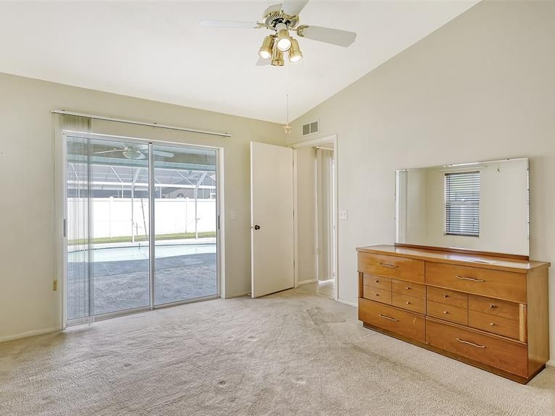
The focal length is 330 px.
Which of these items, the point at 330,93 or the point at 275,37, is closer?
the point at 275,37

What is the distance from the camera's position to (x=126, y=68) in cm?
310

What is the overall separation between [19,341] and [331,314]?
309 cm

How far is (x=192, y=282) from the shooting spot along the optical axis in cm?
423

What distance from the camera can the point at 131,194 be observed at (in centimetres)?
368

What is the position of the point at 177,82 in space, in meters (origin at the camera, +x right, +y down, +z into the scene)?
(-1.07, -1.34, 3.47)

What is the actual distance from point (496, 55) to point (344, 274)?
2.66 meters

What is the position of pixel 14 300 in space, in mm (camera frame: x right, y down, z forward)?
(-2454, 864, 2930)

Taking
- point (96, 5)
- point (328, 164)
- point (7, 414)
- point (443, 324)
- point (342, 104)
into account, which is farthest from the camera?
point (328, 164)

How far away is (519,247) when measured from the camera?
2789mm

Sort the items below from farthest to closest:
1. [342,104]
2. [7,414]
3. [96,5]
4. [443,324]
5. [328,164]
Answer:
1. [328,164]
2. [342,104]
3. [443,324]
4. [96,5]
5. [7,414]

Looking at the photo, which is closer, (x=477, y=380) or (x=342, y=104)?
(x=477, y=380)

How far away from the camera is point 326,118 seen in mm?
4366

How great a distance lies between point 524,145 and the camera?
2.78m

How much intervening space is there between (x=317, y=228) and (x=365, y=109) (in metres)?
2.02

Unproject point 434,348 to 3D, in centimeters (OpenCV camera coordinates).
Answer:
(129, 117, 285)

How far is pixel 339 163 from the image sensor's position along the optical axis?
421cm

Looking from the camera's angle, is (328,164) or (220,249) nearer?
(220,249)

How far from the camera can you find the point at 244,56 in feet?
10.5

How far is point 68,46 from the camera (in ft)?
8.86

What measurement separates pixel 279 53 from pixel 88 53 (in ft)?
5.81

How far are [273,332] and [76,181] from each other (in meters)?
2.46

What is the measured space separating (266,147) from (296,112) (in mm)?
670
